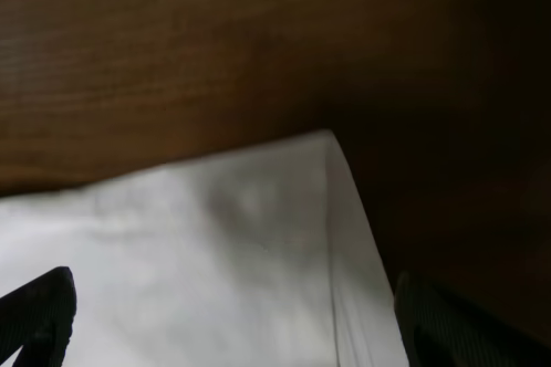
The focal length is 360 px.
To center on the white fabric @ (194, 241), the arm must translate left.
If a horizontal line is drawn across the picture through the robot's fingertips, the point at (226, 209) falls above it.
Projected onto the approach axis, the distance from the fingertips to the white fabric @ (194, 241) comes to 54 mm.
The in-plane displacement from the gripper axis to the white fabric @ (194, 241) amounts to 17 mm left and 22 mm down.
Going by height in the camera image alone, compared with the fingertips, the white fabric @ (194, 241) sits higher.
